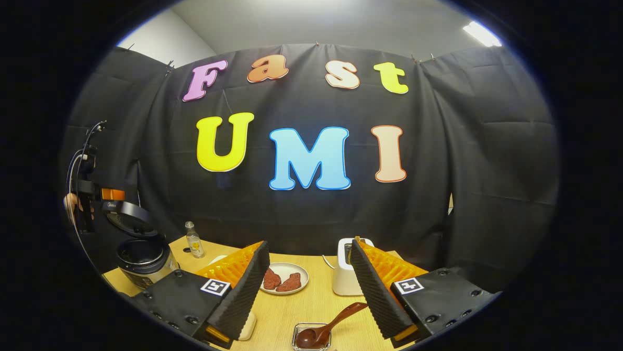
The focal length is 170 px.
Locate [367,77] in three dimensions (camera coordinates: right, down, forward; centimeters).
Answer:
(34.1, -66.0, 80.3)

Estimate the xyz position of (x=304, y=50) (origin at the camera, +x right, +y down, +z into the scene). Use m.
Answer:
(-0.040, -0.922, 0.797)

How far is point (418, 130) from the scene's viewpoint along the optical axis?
0.779 metres

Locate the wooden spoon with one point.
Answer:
(329, 327)

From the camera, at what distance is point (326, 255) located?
0.792m

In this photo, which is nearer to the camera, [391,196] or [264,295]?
[264,295]

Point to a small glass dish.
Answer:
[297,346]

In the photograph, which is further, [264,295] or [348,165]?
[348,165]

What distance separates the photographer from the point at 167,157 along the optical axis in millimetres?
739

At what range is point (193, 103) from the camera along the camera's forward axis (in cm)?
75.6

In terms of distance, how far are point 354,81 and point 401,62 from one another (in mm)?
501

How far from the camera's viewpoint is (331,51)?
31.86 inches

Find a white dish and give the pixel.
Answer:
(246, 327)

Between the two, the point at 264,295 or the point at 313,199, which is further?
the point at 313,199

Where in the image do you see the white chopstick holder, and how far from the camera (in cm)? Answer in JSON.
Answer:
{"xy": [343, 272], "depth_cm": 39.4}

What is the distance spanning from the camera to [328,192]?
0.788m

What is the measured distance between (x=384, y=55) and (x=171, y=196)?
1766 mm

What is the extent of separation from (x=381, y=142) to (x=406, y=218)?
1.558 ft

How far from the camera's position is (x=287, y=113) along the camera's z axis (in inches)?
31.06

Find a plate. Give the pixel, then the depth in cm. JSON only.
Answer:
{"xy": [295, 269], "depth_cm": 57.2}

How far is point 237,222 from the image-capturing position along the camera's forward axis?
78.5cm

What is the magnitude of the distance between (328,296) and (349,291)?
0.264 ft

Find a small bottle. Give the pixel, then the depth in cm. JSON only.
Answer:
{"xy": [194, 241], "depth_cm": 56.0}
